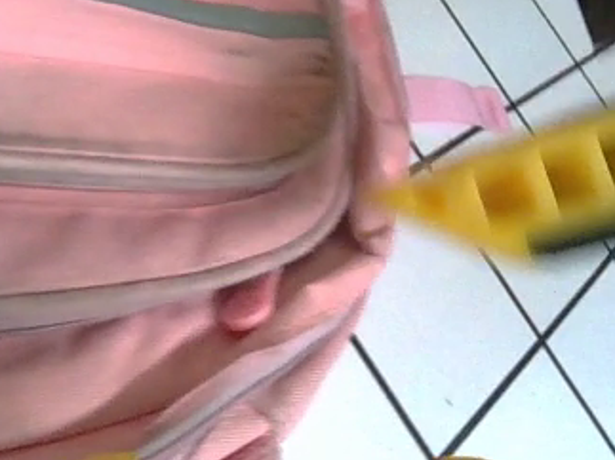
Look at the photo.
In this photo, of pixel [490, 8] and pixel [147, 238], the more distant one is pixel [490, 8].
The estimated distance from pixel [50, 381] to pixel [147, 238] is 4.2 cm.
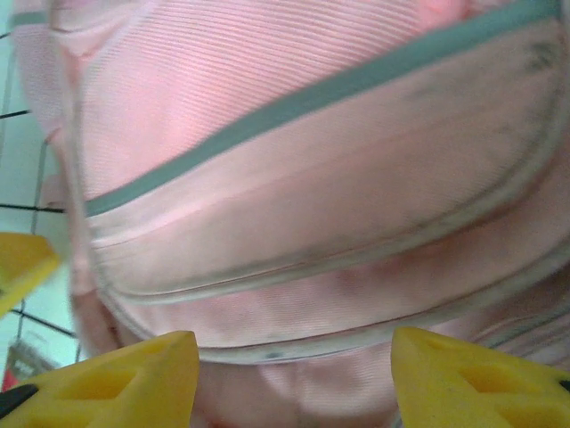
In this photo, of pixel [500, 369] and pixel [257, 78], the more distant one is pixel [257, 78].
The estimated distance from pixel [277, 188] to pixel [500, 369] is 8.8 cm.
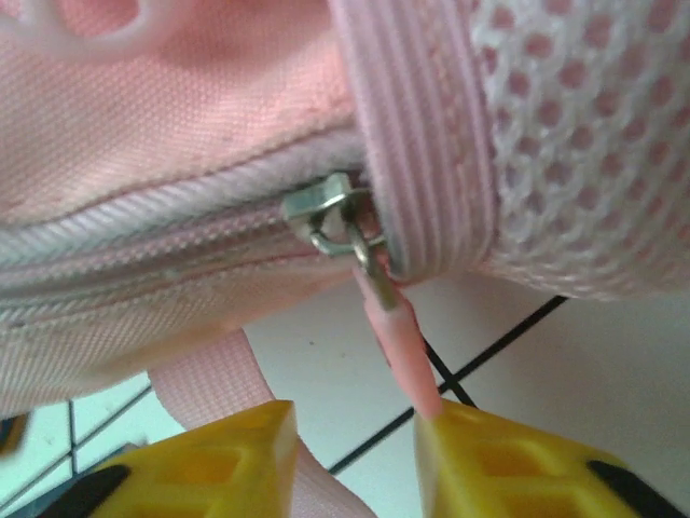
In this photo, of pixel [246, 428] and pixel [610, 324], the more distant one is pixel [610, 324].
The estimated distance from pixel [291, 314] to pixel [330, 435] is 6.4 cm.
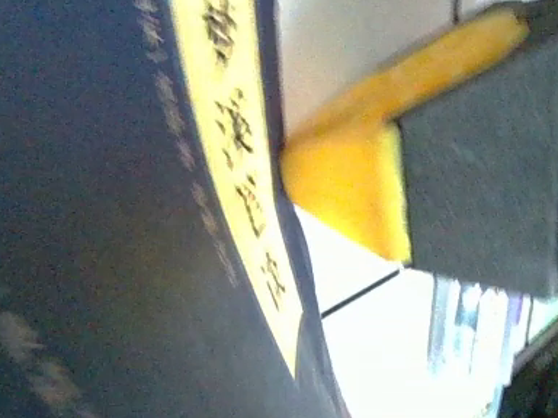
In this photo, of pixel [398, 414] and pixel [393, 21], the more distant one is pixel [398, 414].
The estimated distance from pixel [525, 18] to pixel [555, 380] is 27.9 cm.
